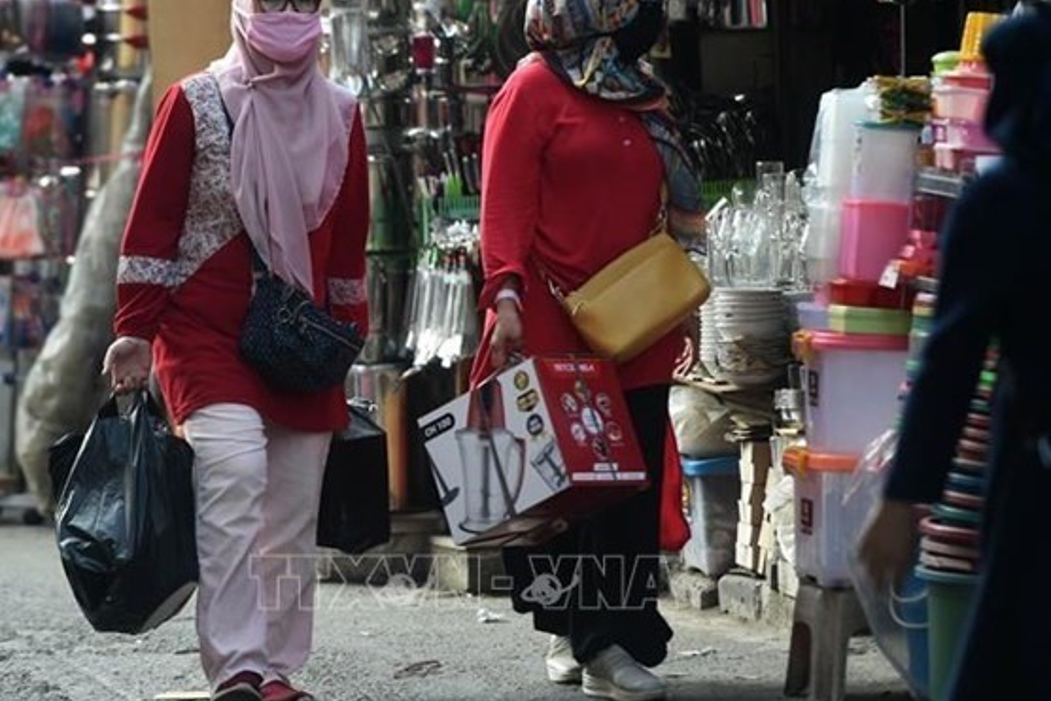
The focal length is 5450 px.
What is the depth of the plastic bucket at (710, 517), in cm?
1665.6
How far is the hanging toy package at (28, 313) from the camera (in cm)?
2432.8
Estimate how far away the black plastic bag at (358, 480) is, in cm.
1407.8
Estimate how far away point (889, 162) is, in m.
12.367
